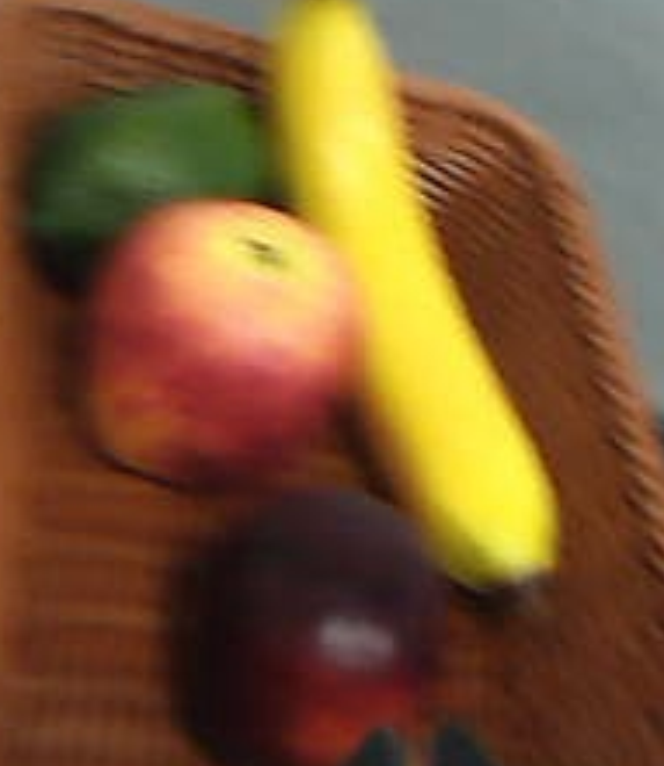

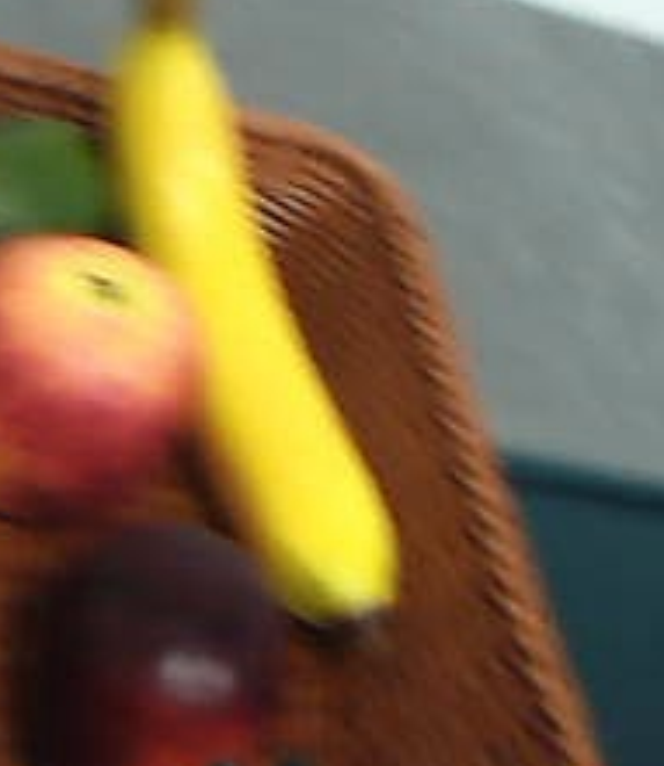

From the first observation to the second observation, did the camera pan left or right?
Right.
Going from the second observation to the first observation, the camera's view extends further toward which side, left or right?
Left.
